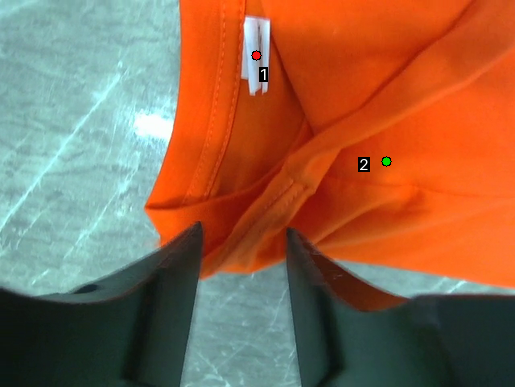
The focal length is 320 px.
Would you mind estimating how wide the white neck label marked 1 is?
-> 0.011 metres
